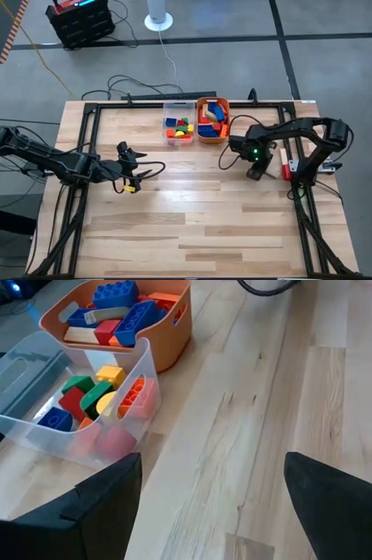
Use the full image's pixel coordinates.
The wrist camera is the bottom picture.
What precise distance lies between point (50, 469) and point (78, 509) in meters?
0.292

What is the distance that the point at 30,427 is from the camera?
0.265 metres

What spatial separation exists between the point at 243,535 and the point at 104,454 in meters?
0.150

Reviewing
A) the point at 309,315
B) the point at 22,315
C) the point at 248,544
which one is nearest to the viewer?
the point at 248,544

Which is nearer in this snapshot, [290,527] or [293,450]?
[290,527]

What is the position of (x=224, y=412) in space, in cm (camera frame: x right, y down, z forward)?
(4.4, -1.0, 32.1)

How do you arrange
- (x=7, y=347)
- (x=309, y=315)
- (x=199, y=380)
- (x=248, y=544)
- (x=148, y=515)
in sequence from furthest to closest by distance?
1. (x=7, y=347)
2. (x=309, y=315)
3. (x=199, y=380)
4. (x=148, y=515)
5. (x=248, y=544)

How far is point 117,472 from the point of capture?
0.086 metres

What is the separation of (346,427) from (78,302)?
1.359 ft

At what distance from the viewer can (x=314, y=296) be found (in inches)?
17.13

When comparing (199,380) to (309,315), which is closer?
(199,380)

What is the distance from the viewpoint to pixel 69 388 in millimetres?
353

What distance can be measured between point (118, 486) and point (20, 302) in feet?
13.386

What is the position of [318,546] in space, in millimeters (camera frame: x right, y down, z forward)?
(41, 39, 85)

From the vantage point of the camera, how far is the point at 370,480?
0.238m

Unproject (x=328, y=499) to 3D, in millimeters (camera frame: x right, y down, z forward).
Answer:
(41, 23, 78)

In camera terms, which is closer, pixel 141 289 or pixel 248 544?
pixel 248 544

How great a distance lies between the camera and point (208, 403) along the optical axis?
0.334 metres

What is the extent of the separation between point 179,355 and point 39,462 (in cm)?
23.3

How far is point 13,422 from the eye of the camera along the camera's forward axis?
0.905 ft

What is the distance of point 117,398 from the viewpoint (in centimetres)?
25.9

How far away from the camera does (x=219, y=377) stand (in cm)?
35.9

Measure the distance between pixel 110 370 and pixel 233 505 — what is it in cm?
22.3
